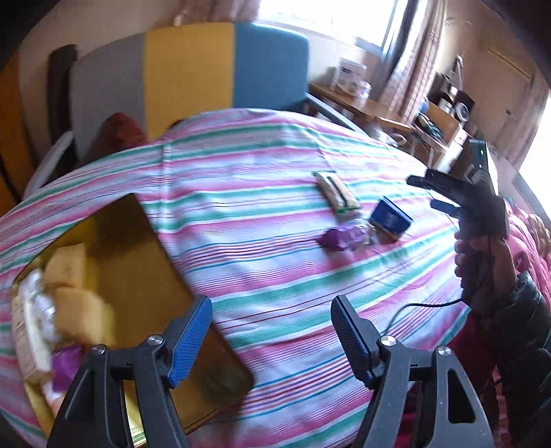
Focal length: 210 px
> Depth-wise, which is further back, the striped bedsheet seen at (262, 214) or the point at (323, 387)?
The striped bedsheet seen at (262, 214)
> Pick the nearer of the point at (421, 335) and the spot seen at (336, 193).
The point at (421, 335)
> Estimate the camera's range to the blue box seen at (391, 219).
32.4 cm
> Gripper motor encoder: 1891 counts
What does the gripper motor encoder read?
1891 counts.
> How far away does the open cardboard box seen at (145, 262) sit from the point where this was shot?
24.0 cm
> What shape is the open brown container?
Rectangular with rounded corners.
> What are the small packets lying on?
A striped bedsheet.
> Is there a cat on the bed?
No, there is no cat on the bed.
